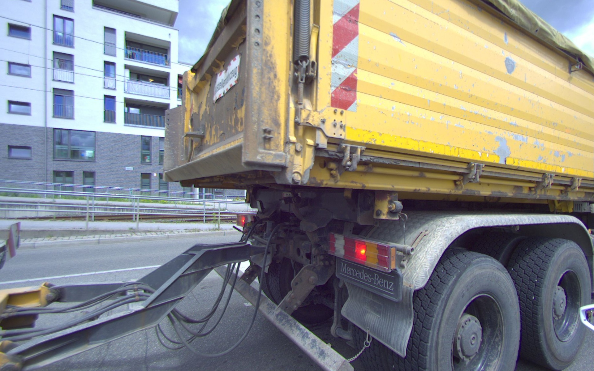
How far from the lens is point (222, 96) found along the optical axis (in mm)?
2269

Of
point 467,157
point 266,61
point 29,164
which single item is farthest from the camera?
point 29,164

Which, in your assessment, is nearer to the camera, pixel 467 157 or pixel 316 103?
pixel 316 103

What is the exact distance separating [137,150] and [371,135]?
101 ft

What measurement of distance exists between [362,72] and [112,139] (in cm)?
3121

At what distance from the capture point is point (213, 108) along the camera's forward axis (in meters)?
2.46

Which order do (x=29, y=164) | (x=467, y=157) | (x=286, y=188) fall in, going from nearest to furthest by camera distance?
(x=286, y=188) < (x=467, y=157) < (x=29, y=164)

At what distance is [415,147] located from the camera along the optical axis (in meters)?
1.61

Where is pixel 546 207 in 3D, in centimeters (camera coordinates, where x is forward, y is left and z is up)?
(330, -268, -21)

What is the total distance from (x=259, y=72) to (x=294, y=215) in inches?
49.9

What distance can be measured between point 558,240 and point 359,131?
2949 millimetres

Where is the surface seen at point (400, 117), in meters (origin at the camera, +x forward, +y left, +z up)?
(1.35, -0.45, 0.30)

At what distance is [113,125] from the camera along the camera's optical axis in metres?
27.2

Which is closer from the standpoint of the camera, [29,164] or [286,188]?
[286,188]

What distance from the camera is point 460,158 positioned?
1.84 m

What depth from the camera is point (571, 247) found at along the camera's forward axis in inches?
121

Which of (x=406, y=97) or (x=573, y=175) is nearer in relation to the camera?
(x=406, y=97)

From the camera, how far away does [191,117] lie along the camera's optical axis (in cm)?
313

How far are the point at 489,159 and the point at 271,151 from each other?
4.85ft

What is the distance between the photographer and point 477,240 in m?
2.90

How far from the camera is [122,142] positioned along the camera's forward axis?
27.6m

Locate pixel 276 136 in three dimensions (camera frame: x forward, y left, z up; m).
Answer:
(1.45, 0.11, 0.23)

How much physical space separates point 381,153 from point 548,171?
6.15 feet
